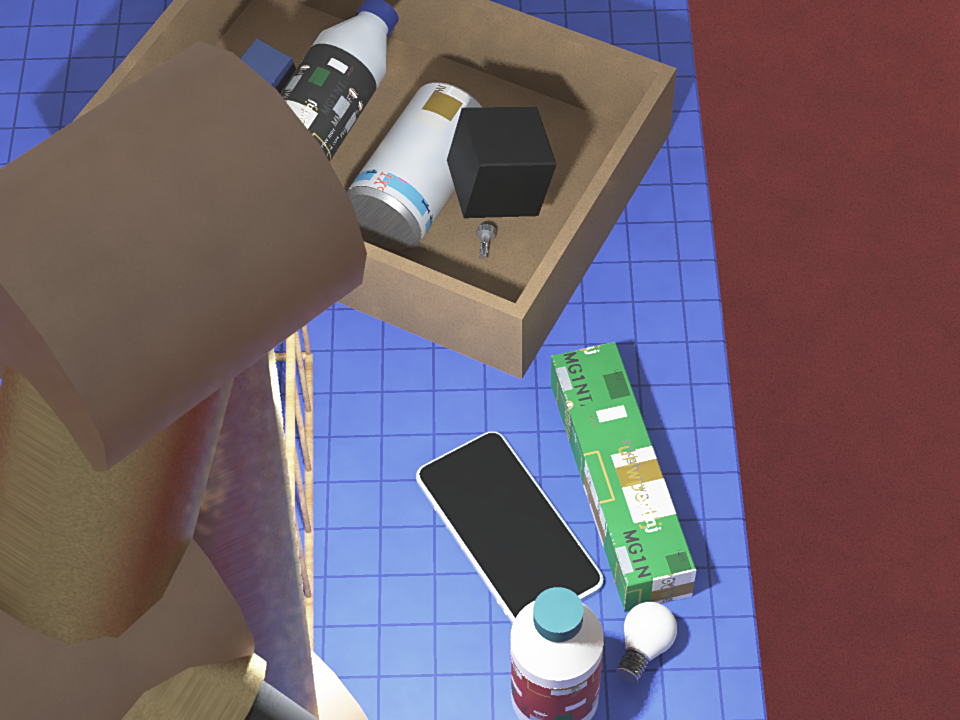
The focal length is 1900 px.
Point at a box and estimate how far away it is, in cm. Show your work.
Location: (621, 477)
Edges: (581, 349), (663, 602)
Span in pixels = √((663 - 581)² + (602 - 349)²) = 266 px
Physical span ≈ 19.0 cm
Distance = focal length × physical span / span in pixels = 1900 × 19.0 / 266 = 135.7 cm
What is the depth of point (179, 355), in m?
0.611
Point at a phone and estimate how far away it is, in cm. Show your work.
Location: (506, 524)
Edges: (467, 557), (549, 502)
Span in pixels = √((549 - 467)² + (557 - 502)²) = 99 px
Physical span ≈ 6.9 cm
Distance = focal length × physical span / span in pixels = 1900 × 6.9 / 99 = 132.4 cm
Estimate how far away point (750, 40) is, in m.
2.670
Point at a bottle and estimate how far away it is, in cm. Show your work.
Location: (556, 658)
Edges: (511, 653), (602, 653)
Span in pixels = 602 - 511 = 91 px
Physical span ≈ 5.5 cm
Distance = focal length × physical span / span in pixels = 1900 × 5.5 / 91 = 114.8 cm
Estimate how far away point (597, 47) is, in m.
1.449
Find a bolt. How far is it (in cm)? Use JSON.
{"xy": [485, 237], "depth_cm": 142.7}
